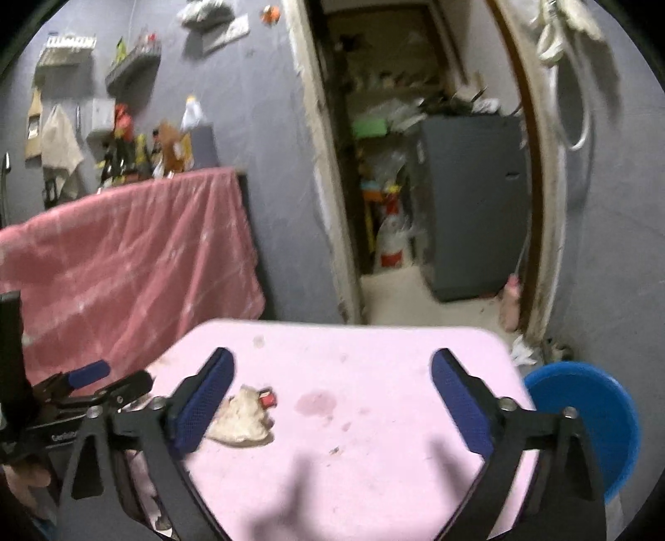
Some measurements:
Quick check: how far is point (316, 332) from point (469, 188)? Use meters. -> 0.937 meters
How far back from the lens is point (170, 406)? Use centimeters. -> About 6.2 centimeters.
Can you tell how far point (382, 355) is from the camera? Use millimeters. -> 262 millimeters, roughly.
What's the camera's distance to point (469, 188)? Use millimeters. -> It's roughly 900 millimeters from the lens.
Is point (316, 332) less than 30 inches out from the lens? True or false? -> true
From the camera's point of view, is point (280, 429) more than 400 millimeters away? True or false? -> false
